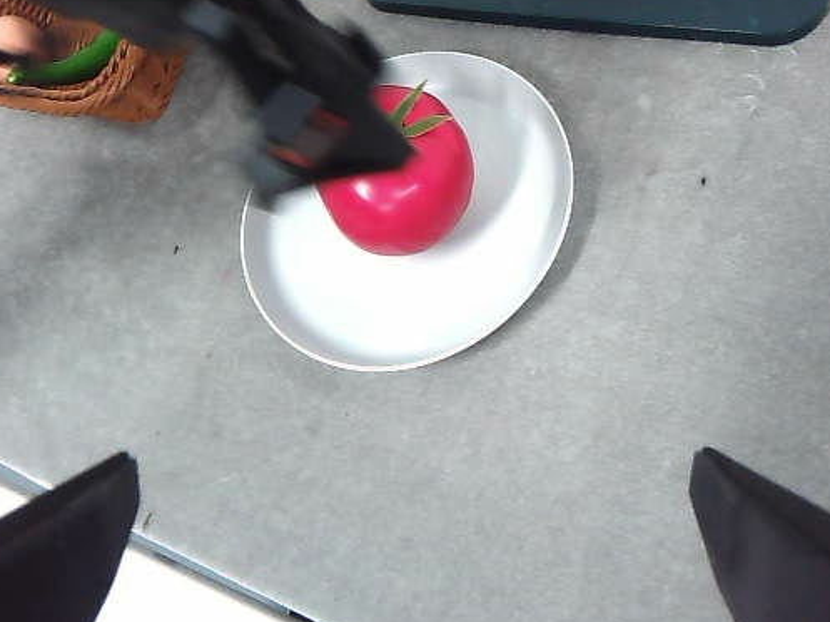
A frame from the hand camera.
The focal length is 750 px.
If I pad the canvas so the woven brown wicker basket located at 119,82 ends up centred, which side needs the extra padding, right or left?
left
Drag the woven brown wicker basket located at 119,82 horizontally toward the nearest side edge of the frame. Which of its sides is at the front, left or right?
left
